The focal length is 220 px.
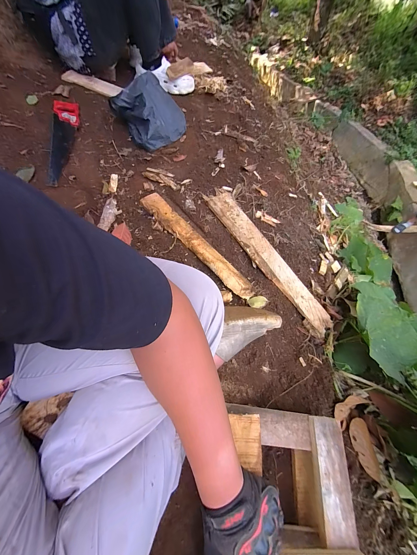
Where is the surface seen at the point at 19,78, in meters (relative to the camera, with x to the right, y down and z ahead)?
(-0.755, -0.797, 0.890)

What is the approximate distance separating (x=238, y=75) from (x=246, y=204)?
1.13 m

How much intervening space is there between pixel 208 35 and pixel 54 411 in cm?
224.7

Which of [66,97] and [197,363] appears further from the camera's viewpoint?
[66,97]

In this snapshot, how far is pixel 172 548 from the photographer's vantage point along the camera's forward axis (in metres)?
0.38

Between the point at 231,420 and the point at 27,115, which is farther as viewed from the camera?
the point at 27,115

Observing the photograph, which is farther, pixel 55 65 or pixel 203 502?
pixel 55 65

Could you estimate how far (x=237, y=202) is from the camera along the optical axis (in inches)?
30.77

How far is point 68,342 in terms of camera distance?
0.629ft

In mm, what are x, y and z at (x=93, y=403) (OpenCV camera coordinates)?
(-166, 183, 323)

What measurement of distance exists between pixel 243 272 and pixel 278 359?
9.98 inches

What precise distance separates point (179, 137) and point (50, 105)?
515 millimetres

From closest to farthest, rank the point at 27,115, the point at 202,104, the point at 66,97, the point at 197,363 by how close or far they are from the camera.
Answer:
the point at 197,363, the point at 27,115, the point at 66,97, the point at 202,104

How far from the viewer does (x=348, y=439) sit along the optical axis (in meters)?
0.54

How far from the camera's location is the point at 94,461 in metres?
0.32

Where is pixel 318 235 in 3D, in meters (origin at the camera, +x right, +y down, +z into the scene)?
(0.478, -0.182, 0.967)

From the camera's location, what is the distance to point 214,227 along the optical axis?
0.71m

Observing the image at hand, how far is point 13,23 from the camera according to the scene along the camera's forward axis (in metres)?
0.93

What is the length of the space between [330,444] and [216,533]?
277 mm

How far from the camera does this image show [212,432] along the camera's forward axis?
0.27m

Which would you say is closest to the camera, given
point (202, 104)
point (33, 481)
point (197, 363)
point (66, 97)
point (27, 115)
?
point (197, 363)

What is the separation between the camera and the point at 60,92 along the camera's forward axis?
3.072 ft

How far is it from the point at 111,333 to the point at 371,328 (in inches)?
26.83
